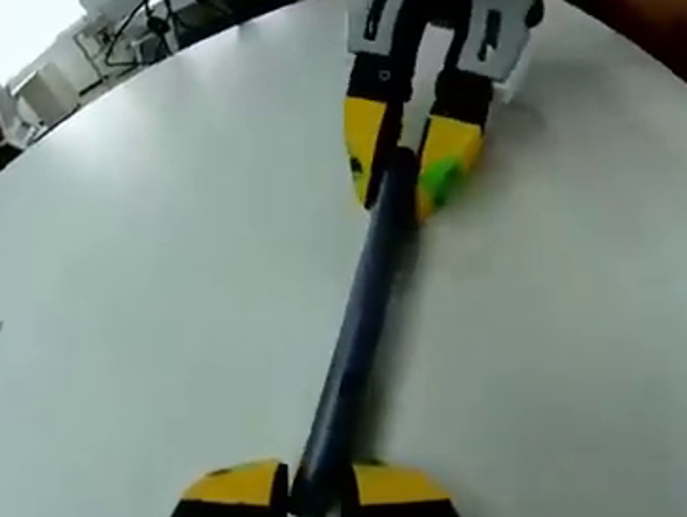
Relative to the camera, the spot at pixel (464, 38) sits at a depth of 15 cm.
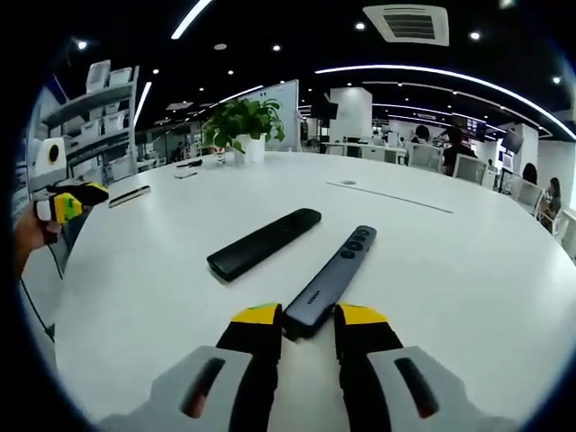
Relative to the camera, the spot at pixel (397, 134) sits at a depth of 473 cm.
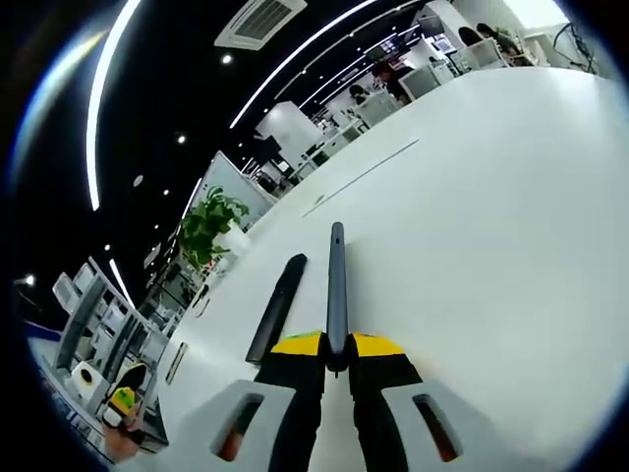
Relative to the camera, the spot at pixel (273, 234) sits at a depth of 57 cm.
